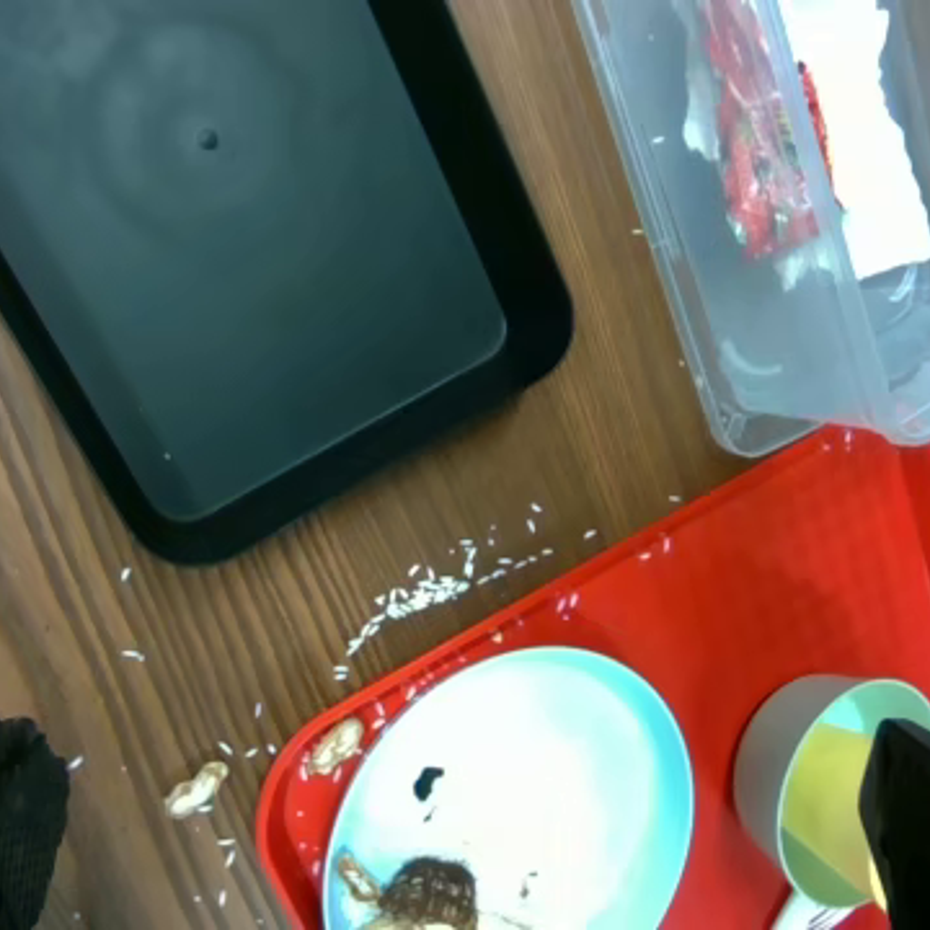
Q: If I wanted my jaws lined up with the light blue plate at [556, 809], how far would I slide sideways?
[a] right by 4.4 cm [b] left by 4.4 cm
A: [a]
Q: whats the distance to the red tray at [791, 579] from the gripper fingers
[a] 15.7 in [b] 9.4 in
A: [a]
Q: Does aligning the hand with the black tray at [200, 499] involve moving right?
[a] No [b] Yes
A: [a]
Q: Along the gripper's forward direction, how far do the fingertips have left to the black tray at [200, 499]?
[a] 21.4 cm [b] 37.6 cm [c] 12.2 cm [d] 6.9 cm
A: [a]
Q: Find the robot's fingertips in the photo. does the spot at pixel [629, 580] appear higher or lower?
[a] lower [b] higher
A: [b]
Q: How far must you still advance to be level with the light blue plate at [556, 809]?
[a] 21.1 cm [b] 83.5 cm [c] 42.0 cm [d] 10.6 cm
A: [a]
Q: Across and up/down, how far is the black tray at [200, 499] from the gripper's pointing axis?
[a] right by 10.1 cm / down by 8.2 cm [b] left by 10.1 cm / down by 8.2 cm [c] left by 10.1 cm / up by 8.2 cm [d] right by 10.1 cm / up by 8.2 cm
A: [b]
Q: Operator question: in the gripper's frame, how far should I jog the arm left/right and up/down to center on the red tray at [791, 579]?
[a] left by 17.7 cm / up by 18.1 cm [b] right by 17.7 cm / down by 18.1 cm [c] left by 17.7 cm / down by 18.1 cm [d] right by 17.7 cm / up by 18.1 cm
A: [b]
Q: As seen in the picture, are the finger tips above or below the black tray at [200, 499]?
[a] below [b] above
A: [a]
